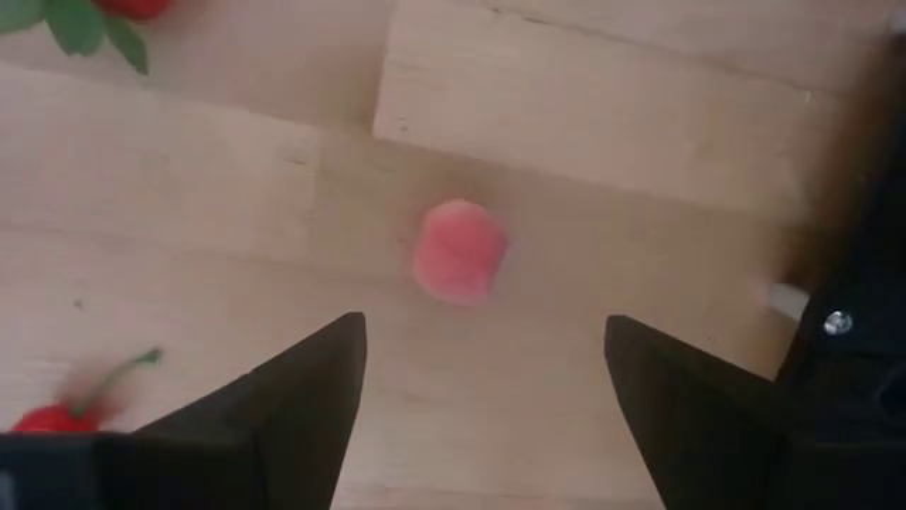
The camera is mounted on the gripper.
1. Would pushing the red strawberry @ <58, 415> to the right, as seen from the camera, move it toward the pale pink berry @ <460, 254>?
yes
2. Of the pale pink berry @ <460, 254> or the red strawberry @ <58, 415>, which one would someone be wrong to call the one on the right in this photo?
the red strawberry
